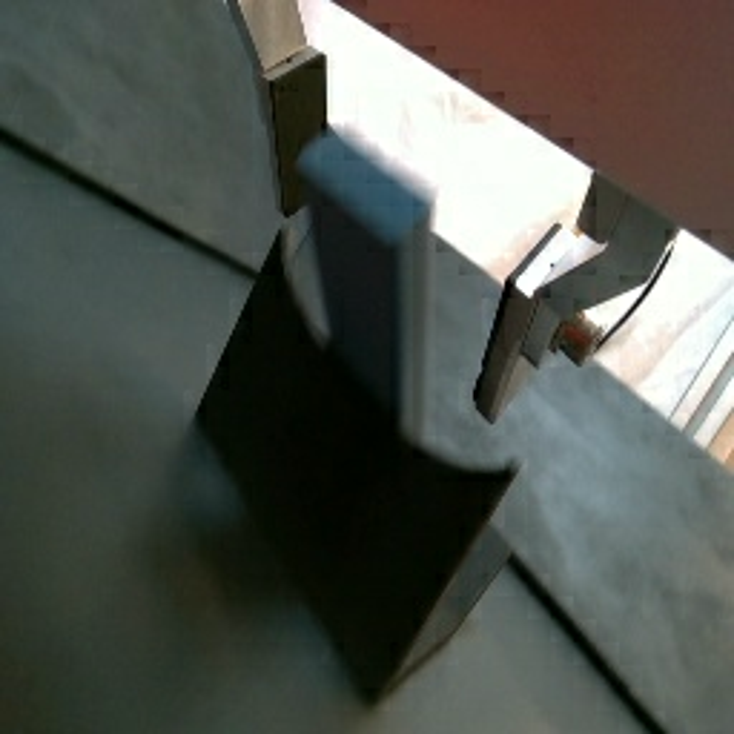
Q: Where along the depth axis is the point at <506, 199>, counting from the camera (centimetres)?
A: Around 65.3 centimetres.
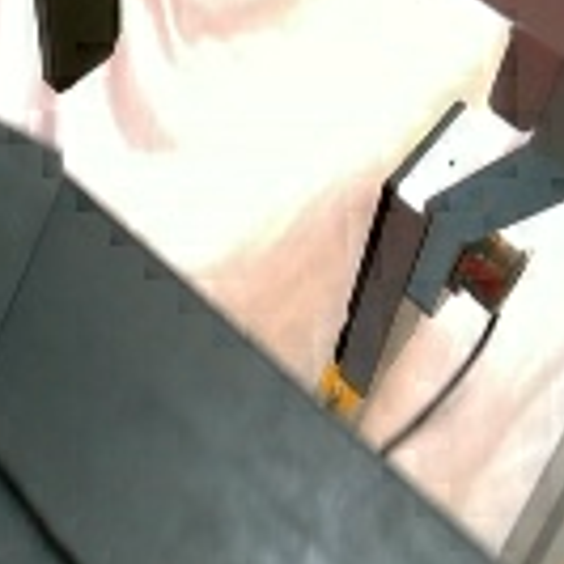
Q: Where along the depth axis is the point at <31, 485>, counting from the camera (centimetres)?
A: Around 46.2 centimetres.
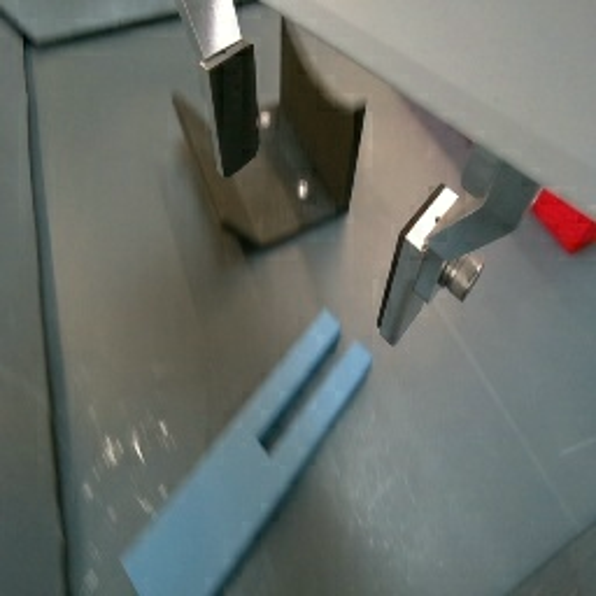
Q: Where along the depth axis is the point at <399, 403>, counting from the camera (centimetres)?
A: Around 22.5 centimetres.
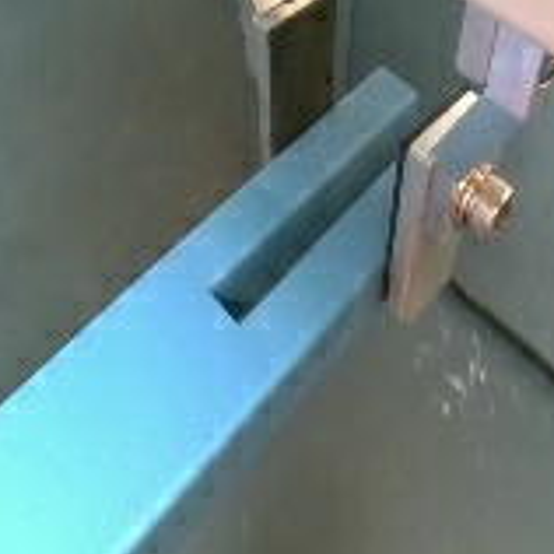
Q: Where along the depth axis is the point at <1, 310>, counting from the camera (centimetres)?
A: Around 28.5 centimetres.
